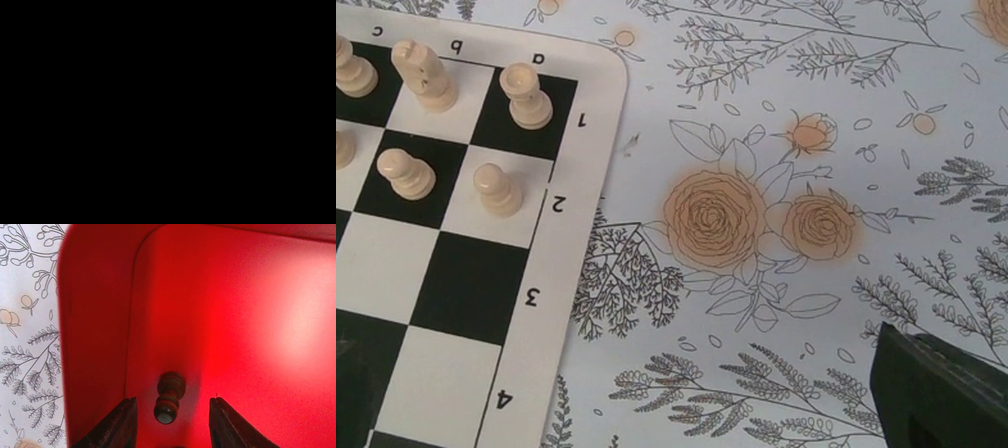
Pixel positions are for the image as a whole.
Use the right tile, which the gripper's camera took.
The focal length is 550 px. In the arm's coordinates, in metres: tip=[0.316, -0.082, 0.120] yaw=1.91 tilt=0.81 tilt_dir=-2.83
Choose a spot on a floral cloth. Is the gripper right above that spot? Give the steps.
Floral cloth: at (845, 119)
Going straight down, the gripper lands at: (628, 380)
Offset right in the image: about 0.091 m
Offset up in the image: about 0.102 m
Image right, in the arm's axes = (cos(yaw), sin(yaw)) = (cos(1.91), sin(1.91)) = (-0.333, 0.943)
Image up, in the arm's axes = (-sin(yaw), cos(yaw)) = (-0.943, -0.333)
Move = offset right * image right + offset up * image up = 0.091 * (-0.333, 0.943) + 0.102 * (-0.943, -0.333) = (-0.126, 0.052) m
Goal = tip + move = (0.316, -0.082) + (-0.126, 0.052) = (0.190, -0.030) m
Distance to move = sqrt((-0.126)^2 + 0.052^2) = 0.136 m
Lined up (within 0.02 m)? 0.136 >= 0.02, so no
